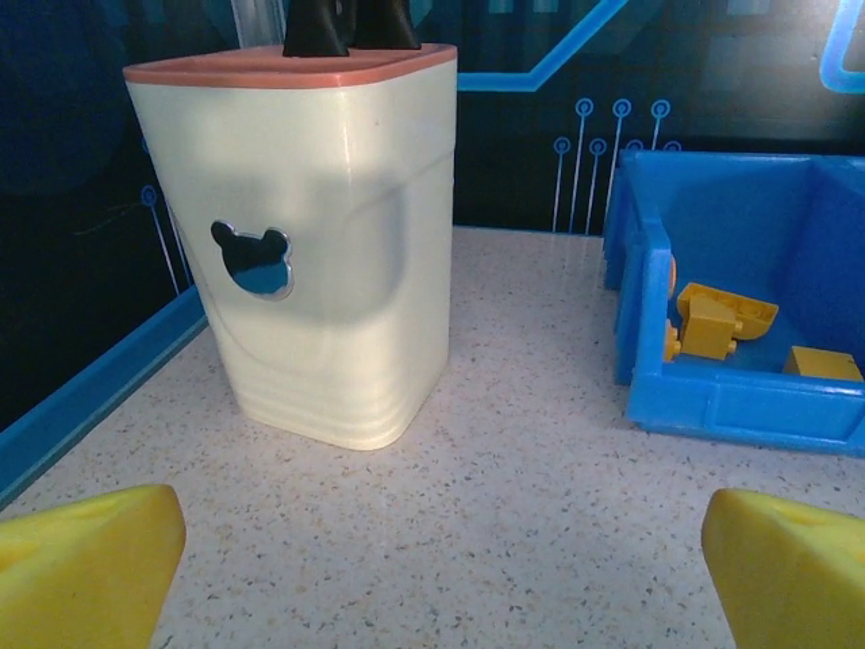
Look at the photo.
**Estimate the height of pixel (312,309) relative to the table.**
9.6 cm.

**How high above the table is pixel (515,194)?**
2.9 cm.

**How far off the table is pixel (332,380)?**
5.2 cm.

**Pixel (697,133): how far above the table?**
10.2 cm.

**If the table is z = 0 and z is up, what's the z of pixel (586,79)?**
15.1 cm.

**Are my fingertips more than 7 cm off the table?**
Yes.

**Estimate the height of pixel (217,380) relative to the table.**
0.0 cm.

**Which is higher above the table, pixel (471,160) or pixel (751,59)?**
Pixel (751,59).

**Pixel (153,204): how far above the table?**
7.8 cm.

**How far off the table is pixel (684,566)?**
0.0 cm.

